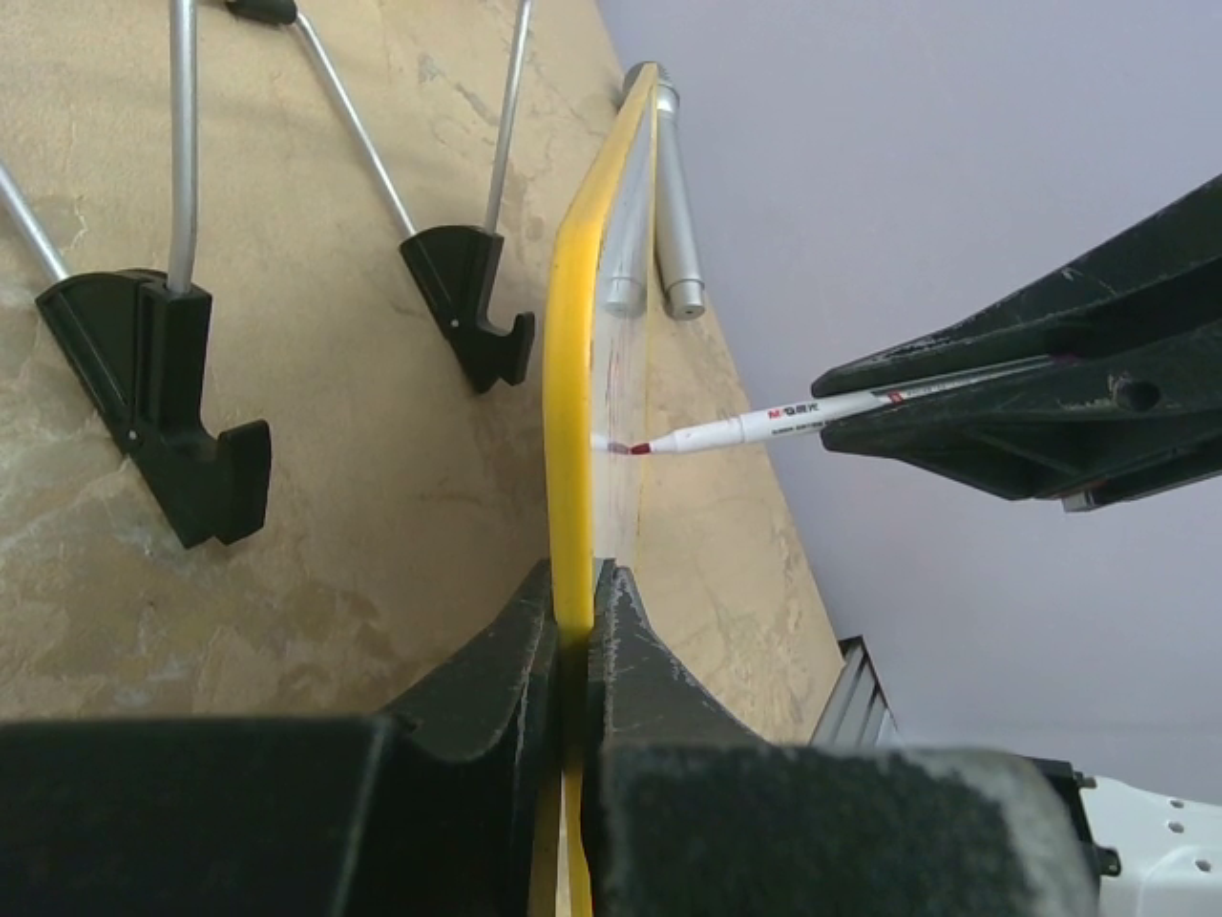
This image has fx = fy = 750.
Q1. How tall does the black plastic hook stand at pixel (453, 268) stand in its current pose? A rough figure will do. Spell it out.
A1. Three centimetres.

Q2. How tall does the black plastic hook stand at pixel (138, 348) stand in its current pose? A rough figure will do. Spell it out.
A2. Four centimetres.

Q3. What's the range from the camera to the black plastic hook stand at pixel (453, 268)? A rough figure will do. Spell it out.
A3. Thirty-one centimetres.

